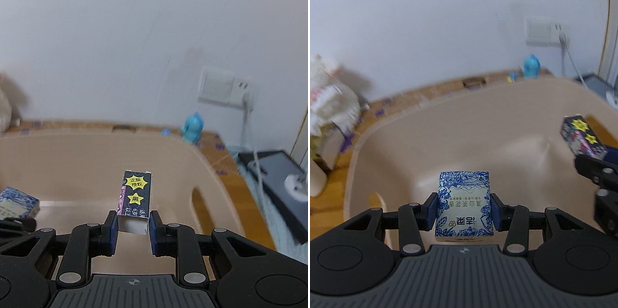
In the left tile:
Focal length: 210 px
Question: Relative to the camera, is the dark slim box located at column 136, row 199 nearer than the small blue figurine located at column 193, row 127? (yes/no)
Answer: Yes

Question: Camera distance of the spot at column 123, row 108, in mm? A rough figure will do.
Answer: 539 millimetres

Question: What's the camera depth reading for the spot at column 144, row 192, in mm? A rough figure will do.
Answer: 144 millimetres

